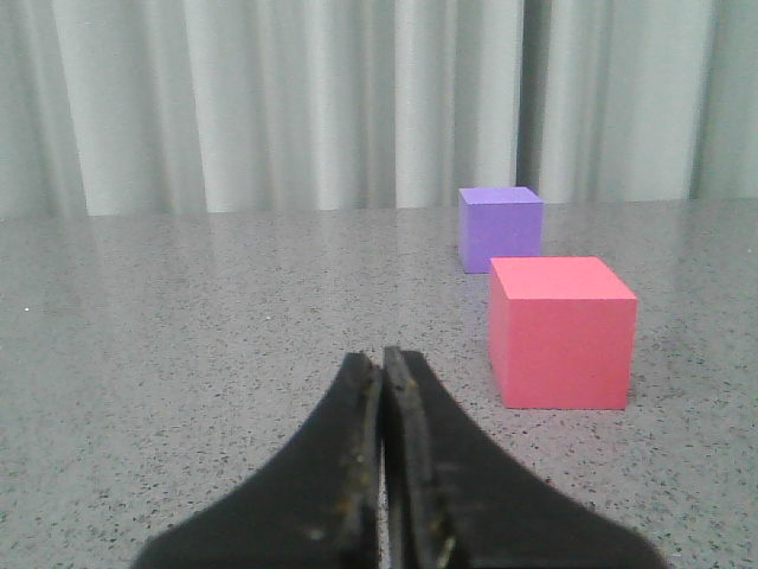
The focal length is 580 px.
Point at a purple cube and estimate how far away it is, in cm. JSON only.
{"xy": [499, 218], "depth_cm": 46.9}
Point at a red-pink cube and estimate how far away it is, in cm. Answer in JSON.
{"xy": [561, 311], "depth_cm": 27.8}
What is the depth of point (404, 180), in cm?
70.2
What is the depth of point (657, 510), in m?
0.229
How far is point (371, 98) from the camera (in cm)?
69.5
